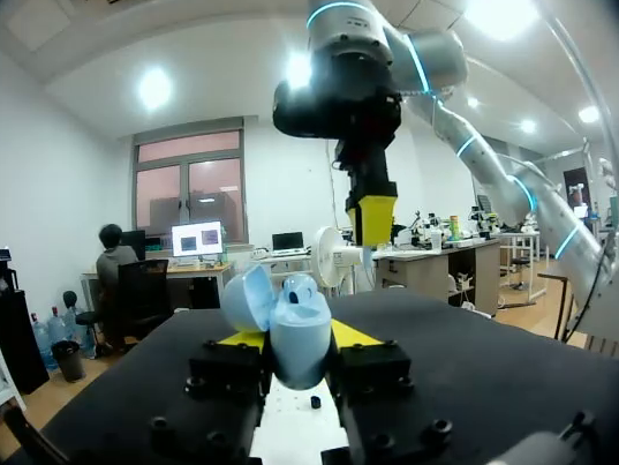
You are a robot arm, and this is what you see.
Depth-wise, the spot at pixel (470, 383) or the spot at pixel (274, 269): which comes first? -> the spot at pixel (470, 383)
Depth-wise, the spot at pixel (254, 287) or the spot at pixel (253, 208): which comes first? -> the spot at pixel (254, 287)
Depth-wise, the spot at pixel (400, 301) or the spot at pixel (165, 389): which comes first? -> the spot at pixel (165, 389)
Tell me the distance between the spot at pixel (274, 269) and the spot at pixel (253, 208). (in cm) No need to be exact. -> about 83 centimeters
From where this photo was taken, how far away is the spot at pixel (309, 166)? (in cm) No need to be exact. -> about 286 centimeters
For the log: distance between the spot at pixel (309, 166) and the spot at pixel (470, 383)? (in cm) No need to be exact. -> about 284 centimeters
